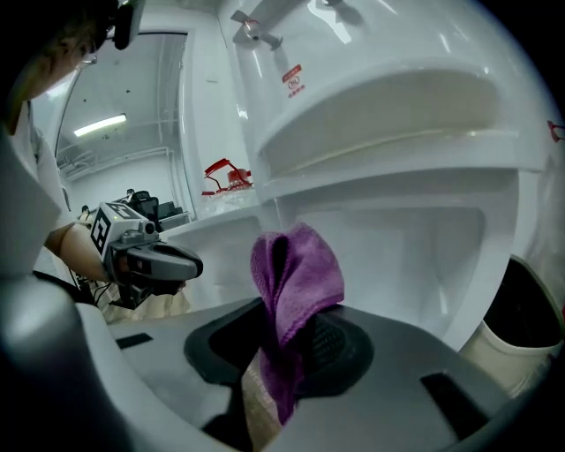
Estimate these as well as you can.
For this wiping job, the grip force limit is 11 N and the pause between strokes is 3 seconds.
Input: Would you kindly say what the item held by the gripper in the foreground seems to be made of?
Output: It seems to be made of soft, textured fabric.
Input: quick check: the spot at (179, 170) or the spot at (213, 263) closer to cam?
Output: spot at (213, 263)
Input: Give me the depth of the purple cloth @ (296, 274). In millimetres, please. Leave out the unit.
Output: 88
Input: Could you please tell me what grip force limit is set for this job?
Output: The grip force limit is 11 N.
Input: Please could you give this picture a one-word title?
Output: Cleaning
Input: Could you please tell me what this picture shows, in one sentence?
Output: A wide-angle camera view shows a purple cloth held in a dark gripper inside a small white washroom-like space, with another hand-held gripper device on the left.
